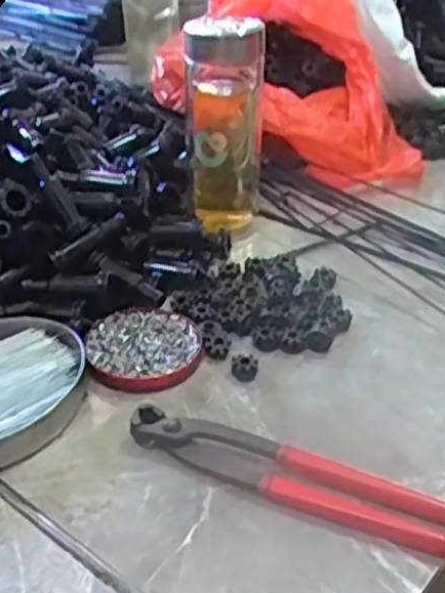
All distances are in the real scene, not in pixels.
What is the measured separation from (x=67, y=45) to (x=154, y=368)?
0.69 meters

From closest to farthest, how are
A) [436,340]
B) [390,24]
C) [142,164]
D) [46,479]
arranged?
[46,479] < [436,340] < [142,164] < [390,24]

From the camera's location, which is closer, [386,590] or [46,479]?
[386,590]

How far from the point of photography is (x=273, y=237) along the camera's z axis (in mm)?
663

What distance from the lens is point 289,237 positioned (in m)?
0.66

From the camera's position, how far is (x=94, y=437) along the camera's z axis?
1.505ft

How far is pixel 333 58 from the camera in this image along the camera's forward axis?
86.2 centimetres

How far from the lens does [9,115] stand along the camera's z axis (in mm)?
625

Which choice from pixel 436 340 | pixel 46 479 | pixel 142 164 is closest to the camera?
pixel 46 479

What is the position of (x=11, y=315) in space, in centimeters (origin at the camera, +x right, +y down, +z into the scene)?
(-14.8, 1.4, 51.9)

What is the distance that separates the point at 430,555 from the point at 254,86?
0.39 metres

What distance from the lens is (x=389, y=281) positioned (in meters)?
0.60

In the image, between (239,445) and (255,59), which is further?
(255,59)

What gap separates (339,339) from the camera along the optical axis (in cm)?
54.0

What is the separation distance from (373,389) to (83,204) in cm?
26.4

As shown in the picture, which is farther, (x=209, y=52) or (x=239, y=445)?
(x=209, y=52)

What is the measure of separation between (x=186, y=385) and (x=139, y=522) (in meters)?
0.12

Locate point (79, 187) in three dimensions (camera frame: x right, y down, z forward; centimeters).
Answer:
(-11.2, -8.5, 58.4)

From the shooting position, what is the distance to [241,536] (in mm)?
398

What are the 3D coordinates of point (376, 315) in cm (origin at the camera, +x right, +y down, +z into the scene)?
(11.9, 1.5, 56.2)

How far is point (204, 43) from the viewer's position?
56.6 cm

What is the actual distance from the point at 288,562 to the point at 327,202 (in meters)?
0.38

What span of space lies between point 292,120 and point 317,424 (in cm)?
36.9
